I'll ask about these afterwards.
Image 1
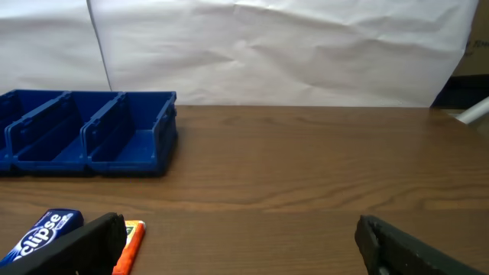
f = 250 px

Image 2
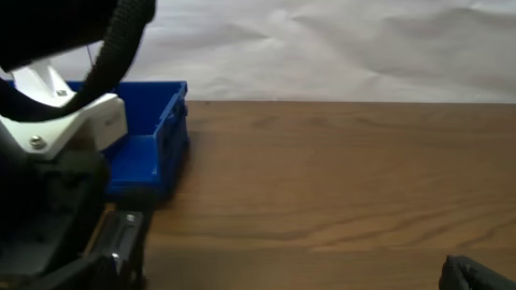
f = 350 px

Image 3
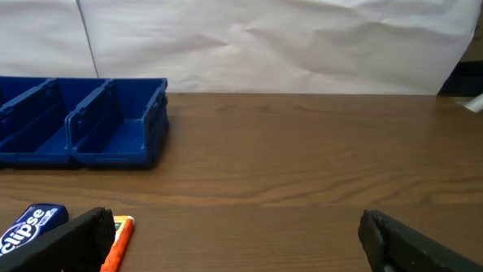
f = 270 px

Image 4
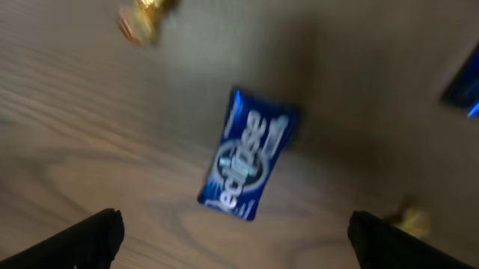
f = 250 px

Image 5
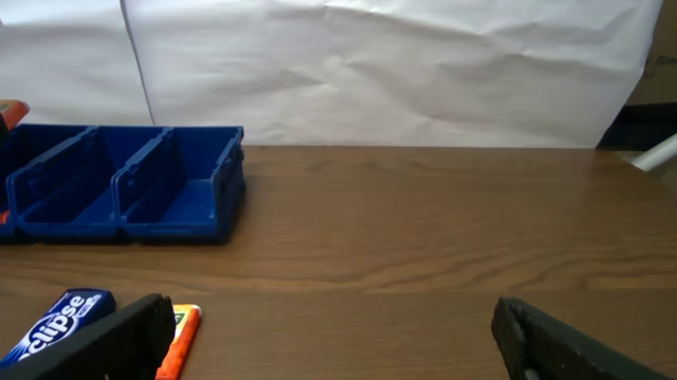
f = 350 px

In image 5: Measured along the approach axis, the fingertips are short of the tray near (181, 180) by 34.4 cm.
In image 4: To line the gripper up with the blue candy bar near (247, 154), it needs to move 0.4 cm to the right.
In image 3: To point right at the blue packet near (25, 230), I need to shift 20.6 cm to the left and 13.0 cm down.
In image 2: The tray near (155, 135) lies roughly 27.5 cm from the fingertips.
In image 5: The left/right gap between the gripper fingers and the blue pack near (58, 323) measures 20.6 cm to the left.
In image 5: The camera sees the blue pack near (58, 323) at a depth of 25.2 cm.
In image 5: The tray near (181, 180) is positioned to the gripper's left.
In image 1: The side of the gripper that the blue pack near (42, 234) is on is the left.
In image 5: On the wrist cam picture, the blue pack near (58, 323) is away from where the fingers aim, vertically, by 13.0 cm down.
